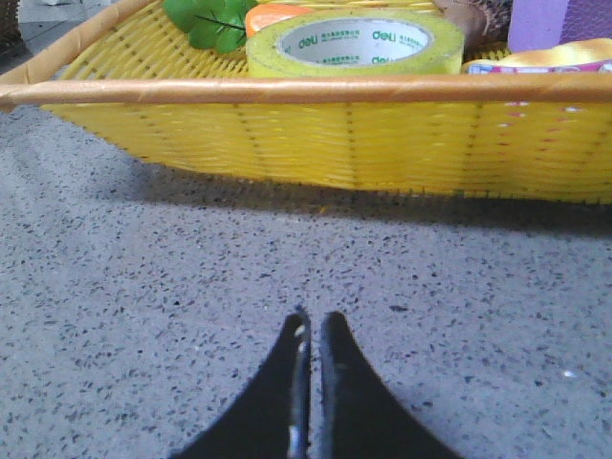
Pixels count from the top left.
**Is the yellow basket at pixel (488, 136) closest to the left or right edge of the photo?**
Right

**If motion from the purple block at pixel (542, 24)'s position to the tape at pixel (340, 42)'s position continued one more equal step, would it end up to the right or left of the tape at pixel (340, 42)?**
Left

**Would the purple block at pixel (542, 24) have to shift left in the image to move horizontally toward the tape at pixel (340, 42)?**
Yes

